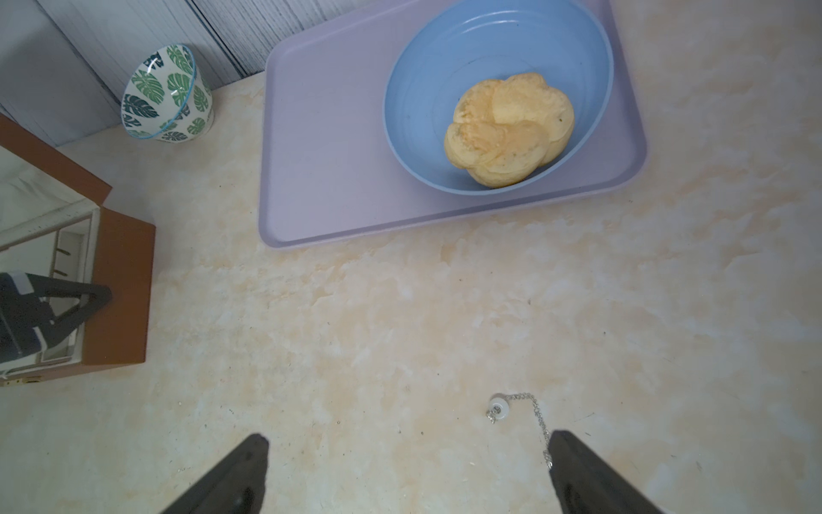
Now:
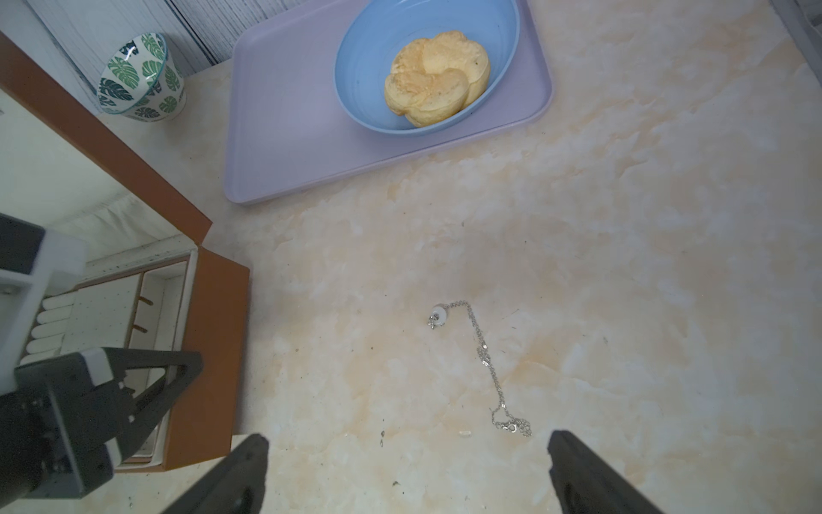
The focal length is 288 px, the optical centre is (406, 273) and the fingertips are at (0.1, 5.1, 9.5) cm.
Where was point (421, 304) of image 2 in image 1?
[479, 390]
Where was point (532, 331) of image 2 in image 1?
[610, 442]
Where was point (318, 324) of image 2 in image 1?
[361, 396]
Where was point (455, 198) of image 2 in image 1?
[521, 269]
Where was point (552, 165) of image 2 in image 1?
[641, 243]
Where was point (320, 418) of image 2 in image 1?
[364, 503]
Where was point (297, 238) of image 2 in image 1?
[338, 294]
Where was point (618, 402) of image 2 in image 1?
out of view
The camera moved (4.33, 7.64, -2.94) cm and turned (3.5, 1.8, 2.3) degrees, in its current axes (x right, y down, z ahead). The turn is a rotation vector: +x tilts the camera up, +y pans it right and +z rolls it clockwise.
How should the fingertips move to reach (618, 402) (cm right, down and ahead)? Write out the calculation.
Match in image 1: out of view, so can't triangulate
Estimated depth ≈ 20.9 cm
Right of the camera ≈ 15.5 cm
Down from the camera ≈ 8.7 cm
Offset = (right, down, depth) − fingertips = (15.5, 8.7, 20.9) − (0.1, 5.1, 9.5) = (15.4, 3.6, 11.4) cm
If I closed now, would that point be between the fingertips? no
